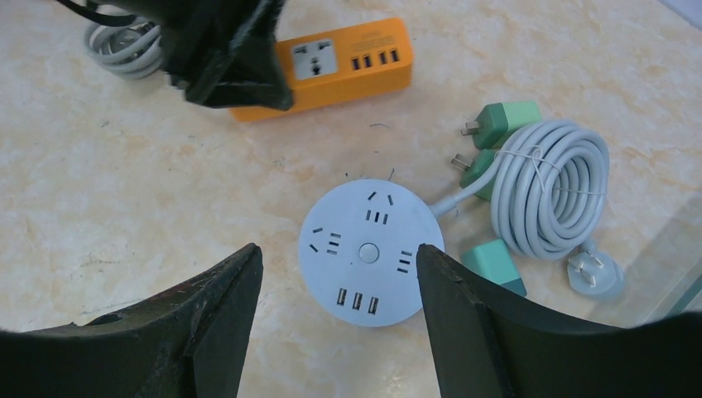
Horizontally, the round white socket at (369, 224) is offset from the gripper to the right.
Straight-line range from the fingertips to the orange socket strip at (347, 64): 18.3 centimeters.
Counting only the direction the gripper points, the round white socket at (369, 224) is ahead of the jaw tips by 7.5 centimeters.
